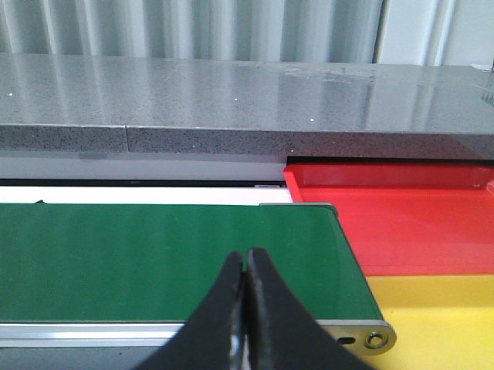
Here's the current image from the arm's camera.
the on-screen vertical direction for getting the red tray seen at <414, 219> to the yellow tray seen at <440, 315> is down
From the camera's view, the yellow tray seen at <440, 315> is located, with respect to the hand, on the right.
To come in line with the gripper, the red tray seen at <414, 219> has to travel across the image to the left.
